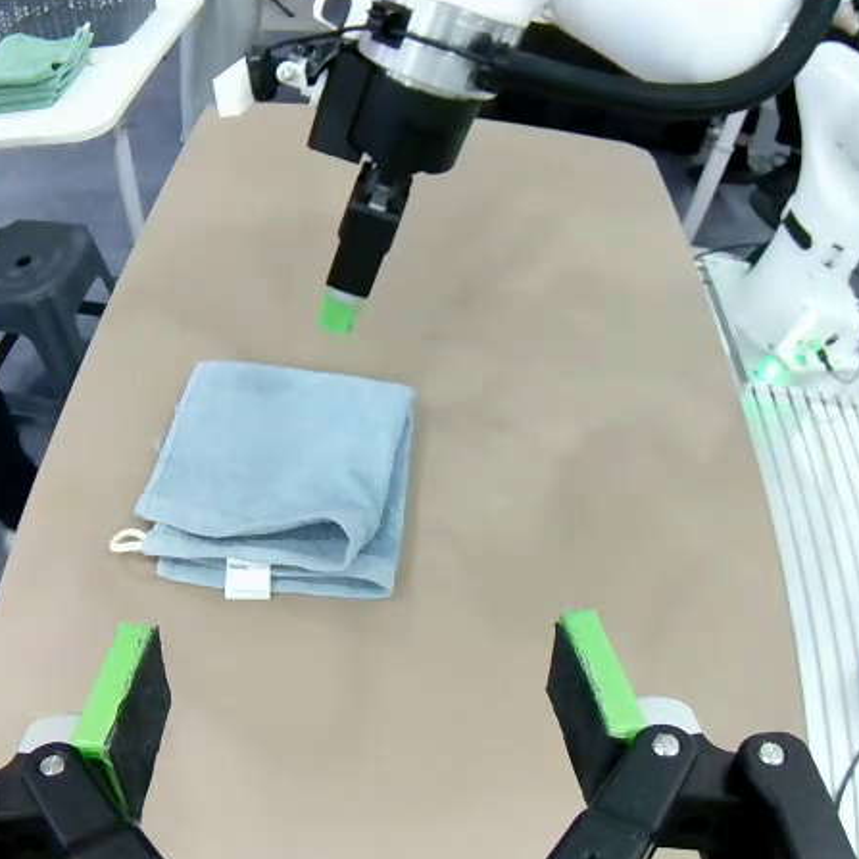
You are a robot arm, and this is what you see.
the folded towel camera range - 20.5 inches
estimated depth of the table - 22.0 inches
3D dist the folded towel at (293,477) to the table at (610,433) - 10.4 inches
width across the folded towel - 7.6 inches
